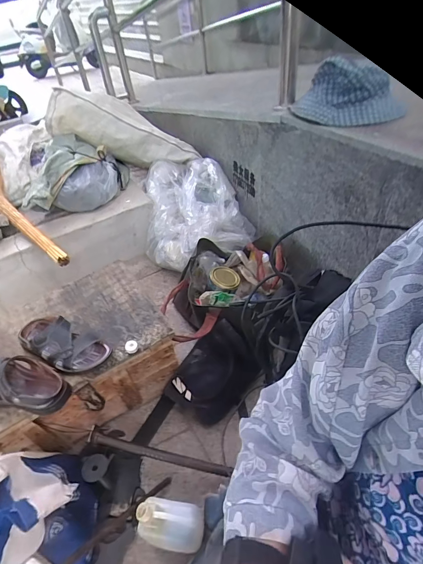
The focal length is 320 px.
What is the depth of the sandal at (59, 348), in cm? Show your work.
Opposite edges: (26, 324), (100, 365)
Real span ≈ 20.1 cm
Apparent span = sqrt((100 - 26)^2 + (365 - 324)^2) = 85 px
Depth = focal length * real span / apparent span = 320 * 20.1 / 85 = 75.7 cm
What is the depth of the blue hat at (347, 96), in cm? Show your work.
Opposite edges: (290, 106), (405, 113)
Real span ≈ 25.8 cm
Apparent span = sqrt((405 - 290)^2 + (113 - 106)^2) = 115 px
Depth = focal length * real span / apparent span = 320 * 25.8 / 115 = 71.8 cm
